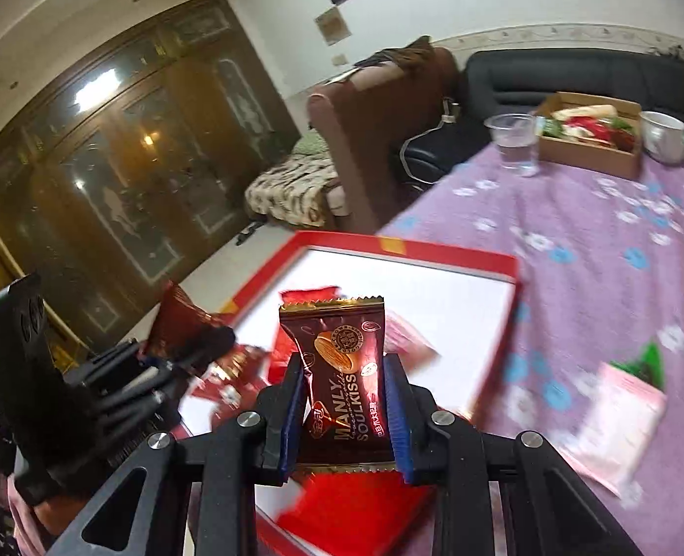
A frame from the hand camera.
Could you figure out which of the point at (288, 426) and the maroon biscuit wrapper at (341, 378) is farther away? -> the maroon biscuit wrapper at (341, 378)
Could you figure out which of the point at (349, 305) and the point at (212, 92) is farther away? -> the point at (212, 92)
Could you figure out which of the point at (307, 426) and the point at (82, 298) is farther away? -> the point at (82, 298)
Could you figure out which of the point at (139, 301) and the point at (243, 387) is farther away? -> the point at (139, 301)
